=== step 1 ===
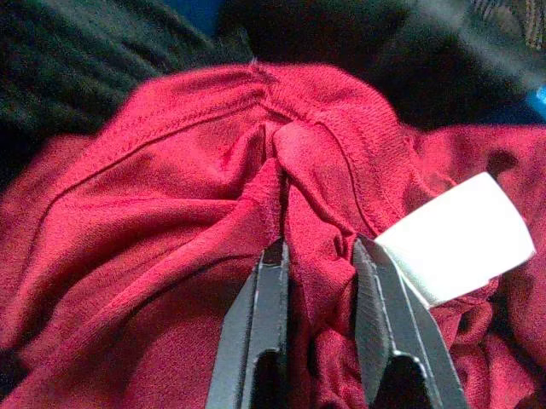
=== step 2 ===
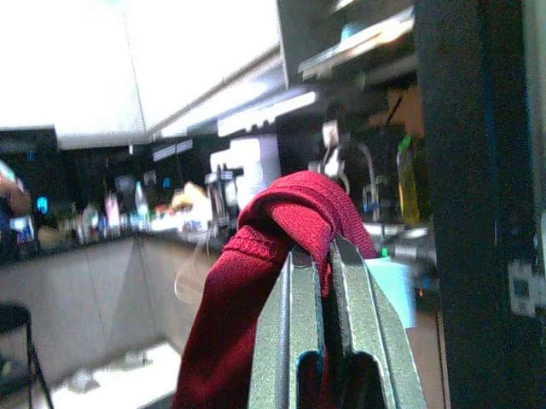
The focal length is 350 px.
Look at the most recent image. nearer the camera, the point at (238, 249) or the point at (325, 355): The point at (325, 355).
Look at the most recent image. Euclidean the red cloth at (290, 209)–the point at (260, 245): 14 mm.
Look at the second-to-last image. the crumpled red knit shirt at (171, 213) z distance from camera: 99 mm.
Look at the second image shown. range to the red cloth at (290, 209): 106 mm.
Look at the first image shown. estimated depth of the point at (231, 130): 118 mm.
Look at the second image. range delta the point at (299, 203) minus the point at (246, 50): -986 mm.
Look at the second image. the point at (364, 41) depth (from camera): 819 mm.
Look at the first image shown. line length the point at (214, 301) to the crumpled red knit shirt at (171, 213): 28 mm.
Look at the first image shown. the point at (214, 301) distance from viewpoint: 96 mm.
